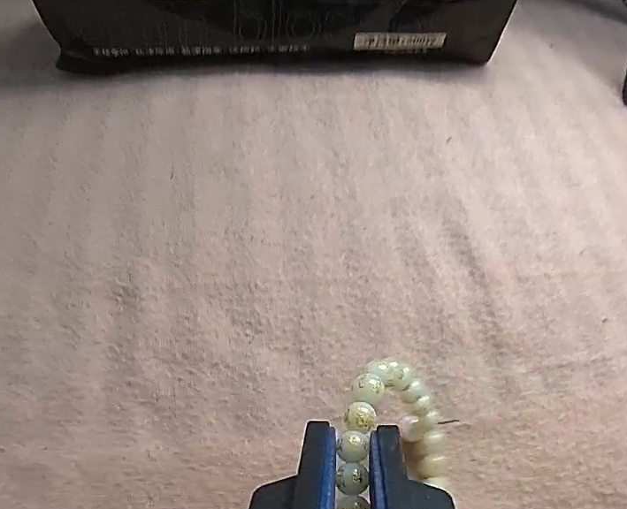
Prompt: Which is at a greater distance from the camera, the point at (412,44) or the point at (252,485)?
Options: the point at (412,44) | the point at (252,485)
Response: the point at (412,44)

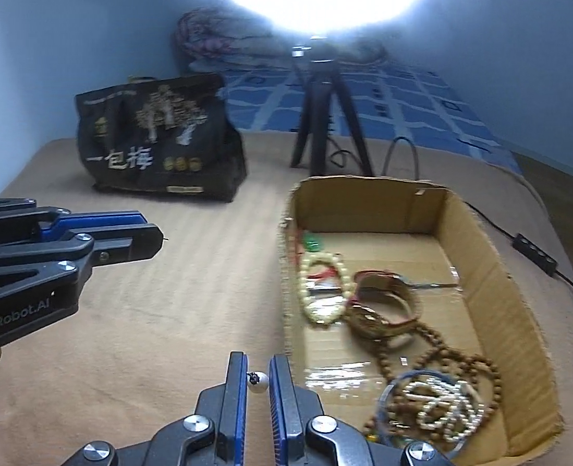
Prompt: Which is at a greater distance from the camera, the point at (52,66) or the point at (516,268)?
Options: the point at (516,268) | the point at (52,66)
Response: the point at (52,66)

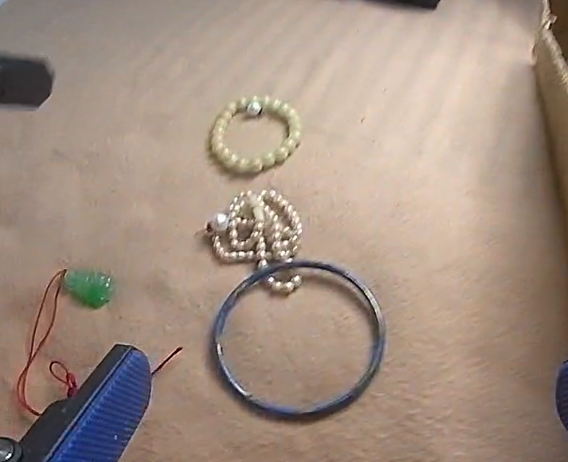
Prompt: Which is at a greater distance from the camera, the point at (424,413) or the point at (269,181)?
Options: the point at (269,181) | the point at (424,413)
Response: the point at (269,181)

